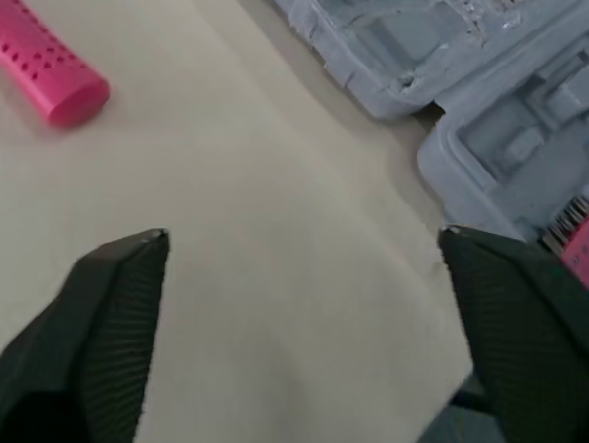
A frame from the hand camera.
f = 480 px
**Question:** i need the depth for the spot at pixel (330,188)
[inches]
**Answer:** Approximately 6.9 inches.

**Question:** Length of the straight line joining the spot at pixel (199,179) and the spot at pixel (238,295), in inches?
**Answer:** Approximately 1.6 inches.

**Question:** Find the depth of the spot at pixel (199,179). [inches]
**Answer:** Approximately 6.2 inches.

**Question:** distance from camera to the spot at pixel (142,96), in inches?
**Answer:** Approximately 6.4 inches.

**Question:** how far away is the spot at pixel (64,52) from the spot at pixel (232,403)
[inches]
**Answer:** Approximately 4.6 inches.

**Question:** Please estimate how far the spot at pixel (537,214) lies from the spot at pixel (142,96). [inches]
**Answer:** Approximately 6.4 inches.

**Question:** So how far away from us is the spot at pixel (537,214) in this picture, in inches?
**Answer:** Approximately 7.9 inches.

